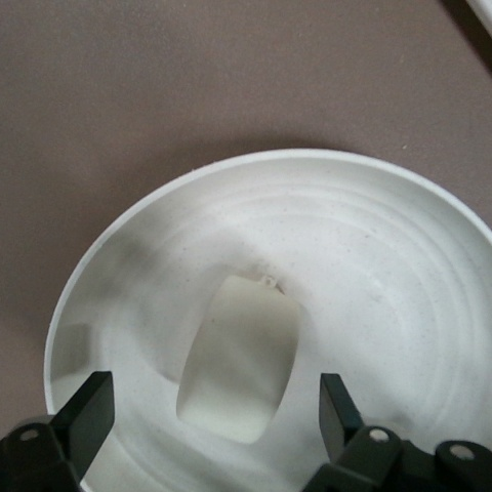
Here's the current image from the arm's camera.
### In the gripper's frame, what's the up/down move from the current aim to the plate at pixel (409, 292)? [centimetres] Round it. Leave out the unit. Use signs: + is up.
4

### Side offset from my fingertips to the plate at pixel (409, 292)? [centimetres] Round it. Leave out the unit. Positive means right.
8

